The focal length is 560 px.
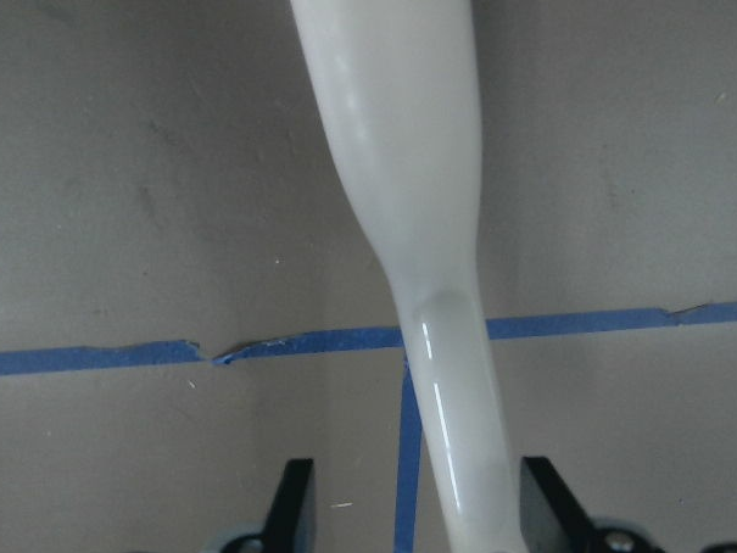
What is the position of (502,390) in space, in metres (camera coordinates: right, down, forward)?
(0.058, 0.049, 0.241)

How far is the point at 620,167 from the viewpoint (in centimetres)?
20.0

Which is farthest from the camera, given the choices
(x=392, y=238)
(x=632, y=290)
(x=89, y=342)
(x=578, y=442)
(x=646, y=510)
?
(x=646, y=510)

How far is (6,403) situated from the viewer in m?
0.212

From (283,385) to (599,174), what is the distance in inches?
5.65

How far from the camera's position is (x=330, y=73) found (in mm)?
124

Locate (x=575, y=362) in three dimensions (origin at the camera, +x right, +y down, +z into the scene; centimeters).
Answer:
(8.9, 3.7, 23.9)

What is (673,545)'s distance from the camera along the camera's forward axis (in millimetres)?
308

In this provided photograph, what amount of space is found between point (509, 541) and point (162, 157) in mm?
156

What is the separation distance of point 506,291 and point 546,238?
2.6 cm

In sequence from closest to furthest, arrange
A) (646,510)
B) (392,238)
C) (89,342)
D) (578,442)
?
1. (392,238)
2. (89,342)
3. (578,442)
4. (646,510)

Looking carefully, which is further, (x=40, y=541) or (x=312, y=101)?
(x=40, y=541)

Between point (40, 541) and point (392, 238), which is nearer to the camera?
point (392, 238)

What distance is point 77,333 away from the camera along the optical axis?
0.664ft

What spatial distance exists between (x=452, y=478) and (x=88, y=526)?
0.176 m

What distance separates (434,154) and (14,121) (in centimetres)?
12.7

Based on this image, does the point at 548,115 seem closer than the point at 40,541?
Yes

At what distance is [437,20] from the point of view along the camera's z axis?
120 mm

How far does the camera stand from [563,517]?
121 mm

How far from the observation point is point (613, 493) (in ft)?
0.924

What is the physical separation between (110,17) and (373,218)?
0.096 metres

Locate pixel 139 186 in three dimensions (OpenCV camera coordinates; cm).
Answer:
(-7.3, -2.9, 18.2)

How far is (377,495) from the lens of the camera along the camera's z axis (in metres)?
0.259
